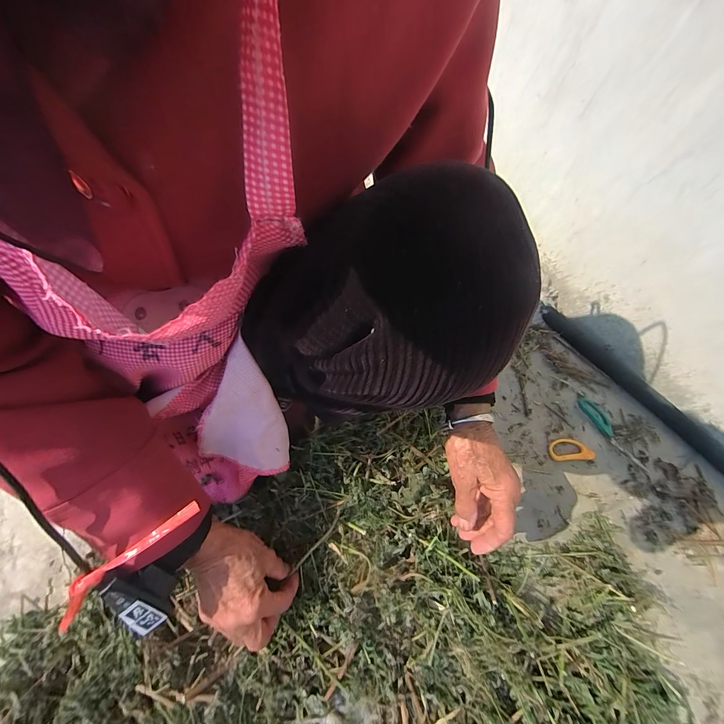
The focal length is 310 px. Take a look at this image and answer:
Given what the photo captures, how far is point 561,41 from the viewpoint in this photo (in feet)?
1.698

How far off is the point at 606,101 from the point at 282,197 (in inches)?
25.90

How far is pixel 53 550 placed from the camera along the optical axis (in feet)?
1.476

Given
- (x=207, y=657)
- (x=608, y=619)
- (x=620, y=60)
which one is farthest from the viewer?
(x=620, y=60)

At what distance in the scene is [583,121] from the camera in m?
0.533

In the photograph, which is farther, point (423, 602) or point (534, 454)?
point (534, 454)

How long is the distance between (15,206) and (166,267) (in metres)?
0.083

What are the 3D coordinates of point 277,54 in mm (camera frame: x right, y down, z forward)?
(-27, -99, 100)

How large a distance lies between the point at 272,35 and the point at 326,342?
111mm

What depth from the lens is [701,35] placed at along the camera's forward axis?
1.312 feet

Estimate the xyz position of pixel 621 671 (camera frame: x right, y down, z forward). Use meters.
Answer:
(0.329, 0.393, 0.394)

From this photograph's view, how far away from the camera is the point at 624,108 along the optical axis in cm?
48.3

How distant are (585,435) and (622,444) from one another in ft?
0.203

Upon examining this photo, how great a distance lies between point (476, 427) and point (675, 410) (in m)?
0.562

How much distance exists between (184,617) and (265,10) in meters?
0.553

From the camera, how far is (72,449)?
9.39 inches

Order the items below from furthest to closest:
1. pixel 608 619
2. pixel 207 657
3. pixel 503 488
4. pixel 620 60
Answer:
pixel 620 60, pixel 608 619, pixel 207 657, pixel 503 488

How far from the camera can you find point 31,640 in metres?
0.391

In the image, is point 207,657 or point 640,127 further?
point 640,127

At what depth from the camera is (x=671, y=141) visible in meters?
0.460

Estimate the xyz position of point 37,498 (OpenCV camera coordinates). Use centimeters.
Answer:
(-23.9, 10.1, 22.9)

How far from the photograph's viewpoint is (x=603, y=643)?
401 mm

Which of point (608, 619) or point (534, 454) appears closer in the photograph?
point (608, 619)
